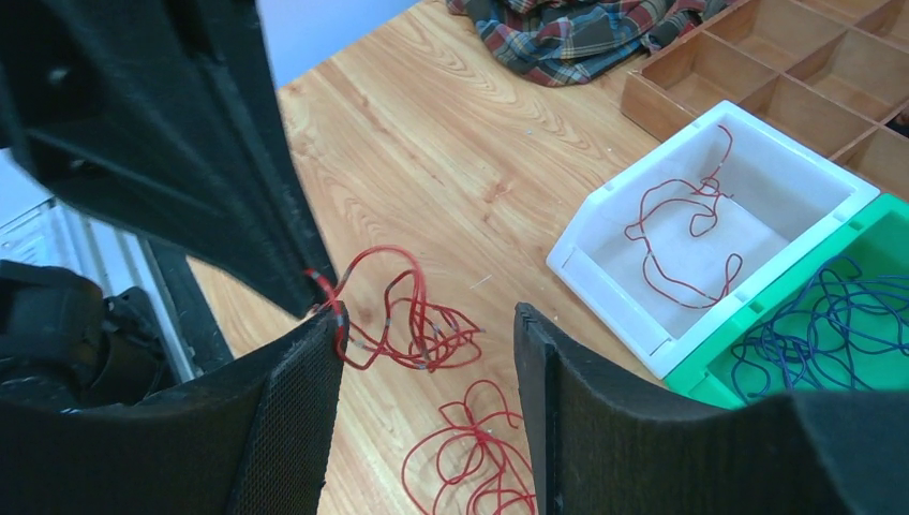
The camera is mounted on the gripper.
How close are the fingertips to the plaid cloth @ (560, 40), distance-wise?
~44.5 centimeters
